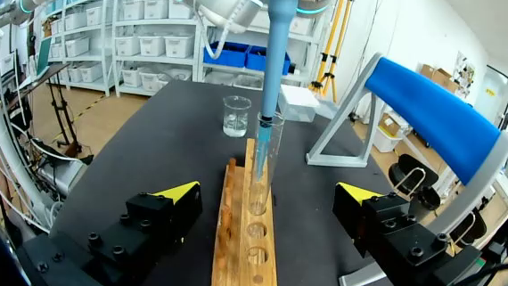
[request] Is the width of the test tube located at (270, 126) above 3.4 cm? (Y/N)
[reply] N
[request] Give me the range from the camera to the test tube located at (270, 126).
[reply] 5.3 in
